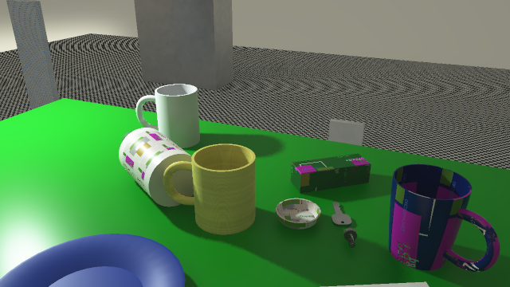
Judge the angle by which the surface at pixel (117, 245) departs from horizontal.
15°
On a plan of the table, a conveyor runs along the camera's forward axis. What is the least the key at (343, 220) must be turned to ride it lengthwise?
0°
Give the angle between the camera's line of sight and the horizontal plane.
24°
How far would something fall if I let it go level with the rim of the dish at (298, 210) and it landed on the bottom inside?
1 cm
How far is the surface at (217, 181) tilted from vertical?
0°
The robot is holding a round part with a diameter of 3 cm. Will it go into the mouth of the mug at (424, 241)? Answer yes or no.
yes
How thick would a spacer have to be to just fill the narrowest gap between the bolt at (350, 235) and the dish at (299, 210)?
3 cm
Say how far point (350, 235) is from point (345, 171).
12 cm
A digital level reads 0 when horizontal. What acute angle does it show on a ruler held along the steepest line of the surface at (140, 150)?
39°
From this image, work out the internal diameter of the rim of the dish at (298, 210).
5 cm
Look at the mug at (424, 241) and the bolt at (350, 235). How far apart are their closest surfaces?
3 cm
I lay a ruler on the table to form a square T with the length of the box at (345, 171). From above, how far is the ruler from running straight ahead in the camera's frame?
17°
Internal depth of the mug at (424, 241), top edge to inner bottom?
8 cm
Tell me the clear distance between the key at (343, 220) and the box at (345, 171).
3 cm
